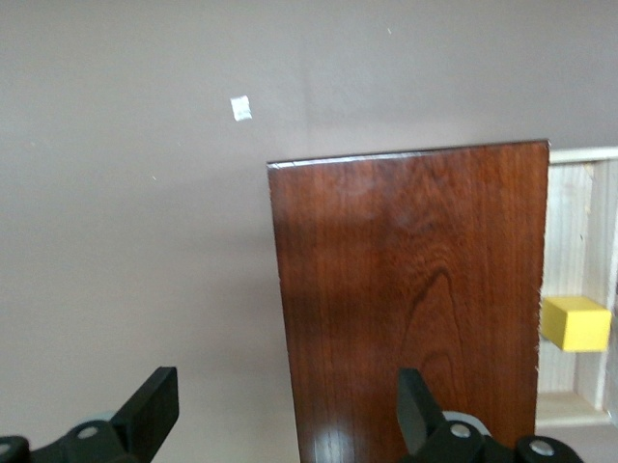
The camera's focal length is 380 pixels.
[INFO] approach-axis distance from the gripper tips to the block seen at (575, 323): 247 mm
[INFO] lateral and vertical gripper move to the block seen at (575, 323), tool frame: Right: 305 mm; down: 58 mm
